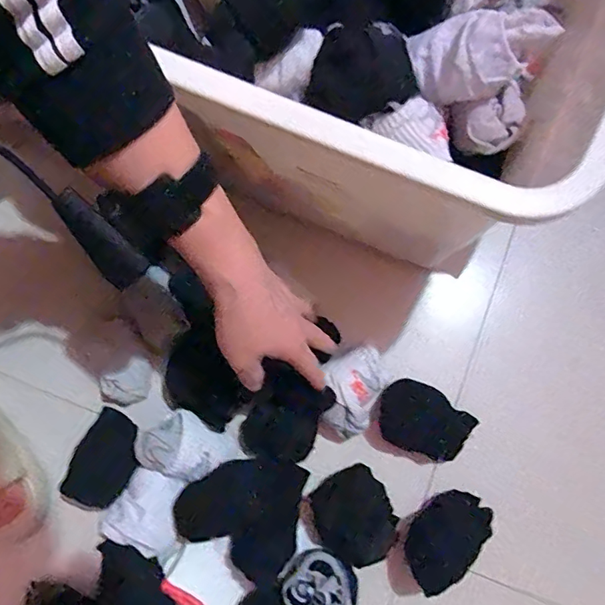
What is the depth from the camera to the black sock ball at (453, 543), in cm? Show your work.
Edges: (479, 498), (417, 584)
Physical span across the line of sight ≈ 10.6 cm
Apparent span = √((479 - 417)² + (584 - 498)²) = 106 px
Focal length ≈ 490 px
Distance = focal length · physical span / apparent span = 490 · 10.6 / 106 = 49.0 cm
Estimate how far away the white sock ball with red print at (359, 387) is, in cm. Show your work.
Edges: (373, 347), (334, 434)
Physical span across the line of sight ≈ 9.8 cm
Apparent span = √((373 - 334)² + (434 - 347)²) = 95 px
Distance = focal length · physical span / apparent span = 490 · 9.8 / 95 = 50.5 cm
